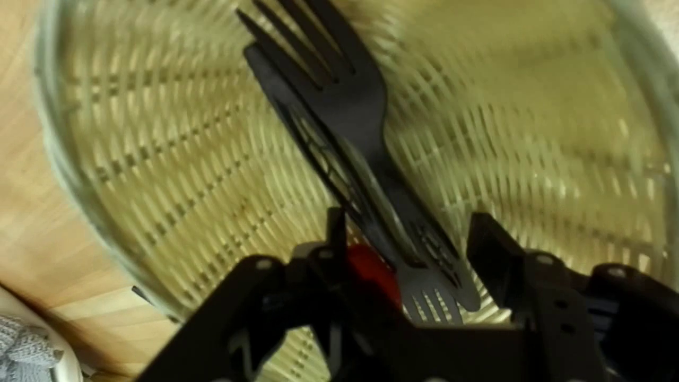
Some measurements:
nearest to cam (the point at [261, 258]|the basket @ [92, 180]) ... The point at [261, 258].
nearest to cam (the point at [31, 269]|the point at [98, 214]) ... The point at [98, 214].
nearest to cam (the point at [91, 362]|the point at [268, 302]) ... The point at [268, 302].
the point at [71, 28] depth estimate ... 0.12 m.
